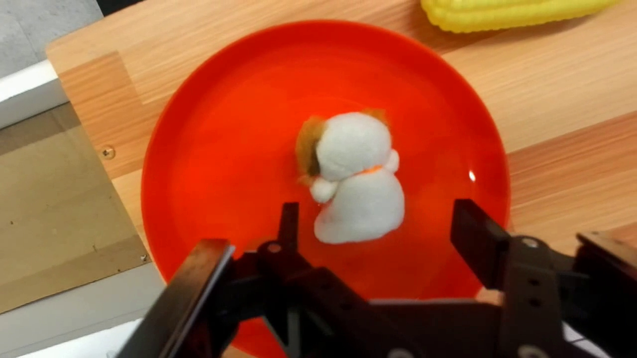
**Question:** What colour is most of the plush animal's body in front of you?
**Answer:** Most of the plush animal's body is white.

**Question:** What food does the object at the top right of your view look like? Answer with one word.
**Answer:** Corn

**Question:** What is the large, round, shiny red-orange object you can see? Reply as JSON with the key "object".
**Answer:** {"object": "plate"}

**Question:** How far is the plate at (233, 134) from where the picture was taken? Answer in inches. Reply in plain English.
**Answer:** The camera sees the plate at (233, 134) at a depth of 7.7 inches.

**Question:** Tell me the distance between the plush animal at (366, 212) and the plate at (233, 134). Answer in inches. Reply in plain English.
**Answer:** Measured in 3D, the distance from the plush animal at (366, 212) to the plate at (233, 134) is 3.2 inches.

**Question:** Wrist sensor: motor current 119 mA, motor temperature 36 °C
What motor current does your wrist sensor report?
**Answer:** My wrist sensor reports a motor current of 119 mA.

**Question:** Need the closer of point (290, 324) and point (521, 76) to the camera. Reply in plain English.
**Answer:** Between point (521, 76) and point (290, 324), the nearer to the camera turns out to be point (290, 324).

